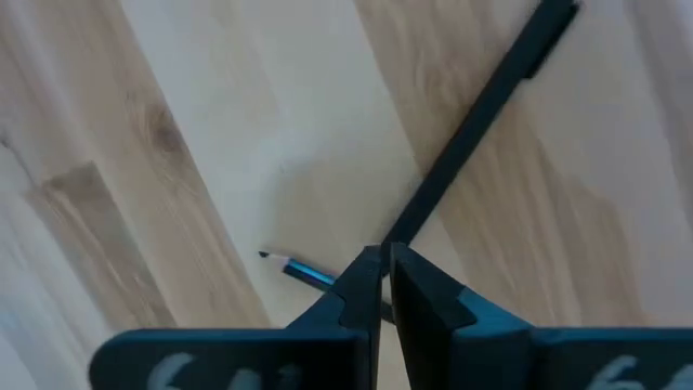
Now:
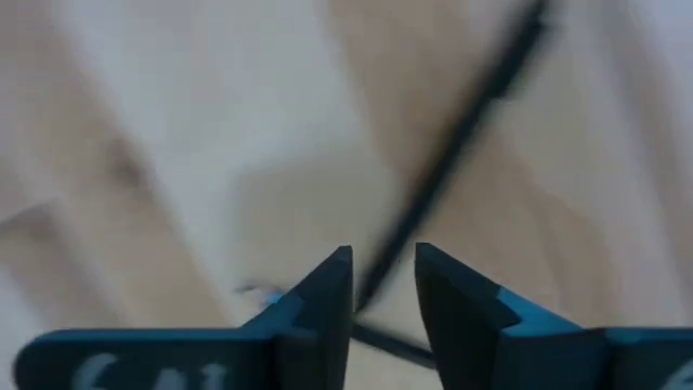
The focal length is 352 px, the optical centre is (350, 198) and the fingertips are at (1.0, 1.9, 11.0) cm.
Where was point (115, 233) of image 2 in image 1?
[151, 196]
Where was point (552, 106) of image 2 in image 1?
[573, 86]
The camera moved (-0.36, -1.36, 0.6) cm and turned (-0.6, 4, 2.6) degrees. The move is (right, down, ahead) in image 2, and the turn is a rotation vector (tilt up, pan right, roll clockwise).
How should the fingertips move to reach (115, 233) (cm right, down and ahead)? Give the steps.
Same point in image 1: (151, 196)
Lens distortion: small
Without the rotation = (151, 196) rotated by (0.6, -4, -2.6) degrees = (117, 202)
Shift in y = 202 - 233 = -31 px
Pixels from centre = 202 - 198 = 4 px
Depth = (focal length × move down - pixels from centre × move ahead) / shift = (352 × (-1.36) - 4 × 0.6) / (-31) = (-478.72 - 2.4) / (-31) = -481.12 / (-31) = 15.5 cm
Right of the camera ≈ -10.5 cm
Down from the camera ≈ 1.6 cm
From the fingertips = (right, down, depth) - fingertips = (-10.5, 1.6, 15.5) - (1.0, 1.9, 11.0) = (-11.5, -0.3, 4.5) cm
Would closing now pinch that exact spot? no
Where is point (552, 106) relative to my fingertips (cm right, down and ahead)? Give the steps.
Same point in image 1: (573, 86)
Lens distortion: small
Without the rotation = (573, 86) rotated by (0.6, -4, -2.6) degrees = (536, 77)
Shift in y = 77 - 106 = -29 px
Pixels from centre = 77 - 198 = -121 px
Depth = (focal length × move down - pixels from centre × move ahead) / shift = (352 × (-1.36) - (-121) × 0.6) / (-29) = (-478.72 - (-72.6)) / (-29) = -406.12 / (-29) = 14.0 cm
Right of the camera = (x - centre x) × depth / focal length = (552 - 350) × 14.0 / 352 = 8.0 cm
Down from the camera = (y - centre y) × depth / focal length = (106 - 198) × 14.0 / 352 = -3.7 cm
From the fingertips = (right, down, depth) - fingertips = (8.0, -3.7, 14.0) - (1.0, 1.9, 11.0) = (7.0, -5.6, 3.0) cm
Would closing now pinch that exact spot? no
